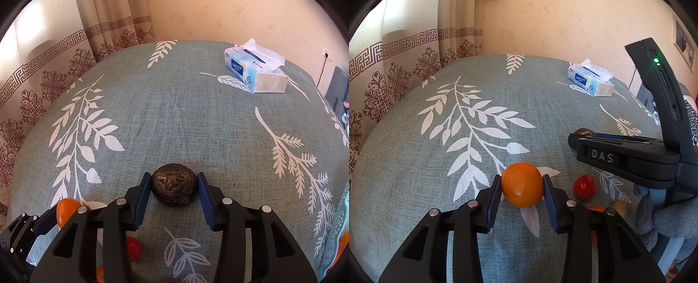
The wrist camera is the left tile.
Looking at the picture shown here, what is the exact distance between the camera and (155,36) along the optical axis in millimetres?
775

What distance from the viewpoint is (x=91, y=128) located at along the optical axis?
0.186 meters

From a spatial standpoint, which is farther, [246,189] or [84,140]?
[84,140]

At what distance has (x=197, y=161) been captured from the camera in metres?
0.137

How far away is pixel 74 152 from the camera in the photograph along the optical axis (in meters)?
0.164

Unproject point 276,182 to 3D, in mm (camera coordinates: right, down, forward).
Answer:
(112, 42, 109)

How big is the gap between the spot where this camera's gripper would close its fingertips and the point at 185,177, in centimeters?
2.6

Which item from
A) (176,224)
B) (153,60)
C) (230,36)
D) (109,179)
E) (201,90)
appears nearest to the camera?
(176,224)

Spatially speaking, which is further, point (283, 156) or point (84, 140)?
point (84, 140)

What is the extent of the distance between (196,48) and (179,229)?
39.4 centimetres

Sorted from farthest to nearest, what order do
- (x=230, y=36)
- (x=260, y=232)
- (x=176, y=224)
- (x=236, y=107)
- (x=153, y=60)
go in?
(x=230, y=36), (x=153, y=60), (x=236, y=107), (x=176, y=224), (x=260, y=232)

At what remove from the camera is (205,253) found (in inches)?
3.31

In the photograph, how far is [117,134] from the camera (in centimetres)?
17.2

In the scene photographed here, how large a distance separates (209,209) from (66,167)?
0.195m

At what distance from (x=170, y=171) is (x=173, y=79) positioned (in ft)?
0.617

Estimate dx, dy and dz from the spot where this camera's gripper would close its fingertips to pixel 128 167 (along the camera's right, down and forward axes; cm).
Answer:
(-5.0, -0.9, 1.3)

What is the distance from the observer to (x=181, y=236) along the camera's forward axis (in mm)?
97

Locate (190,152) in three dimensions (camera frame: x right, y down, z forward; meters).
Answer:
(0.019, 0.010, 0.145)

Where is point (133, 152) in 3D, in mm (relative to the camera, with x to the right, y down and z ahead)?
(-46, 11, 154)

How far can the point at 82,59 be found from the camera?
34.4 centimetres

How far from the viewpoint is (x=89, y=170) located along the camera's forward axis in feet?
0.473

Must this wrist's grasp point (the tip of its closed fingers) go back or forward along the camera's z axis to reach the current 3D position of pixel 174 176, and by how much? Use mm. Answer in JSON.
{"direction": "back", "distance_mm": 24}

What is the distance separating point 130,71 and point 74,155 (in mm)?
232

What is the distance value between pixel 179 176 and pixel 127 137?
9.4 cm

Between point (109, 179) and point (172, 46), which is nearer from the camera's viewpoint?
point (109, 179)

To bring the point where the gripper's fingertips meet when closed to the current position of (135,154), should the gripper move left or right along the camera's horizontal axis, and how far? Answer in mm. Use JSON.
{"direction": "left", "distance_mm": 44}

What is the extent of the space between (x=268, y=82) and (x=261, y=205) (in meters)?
0.197
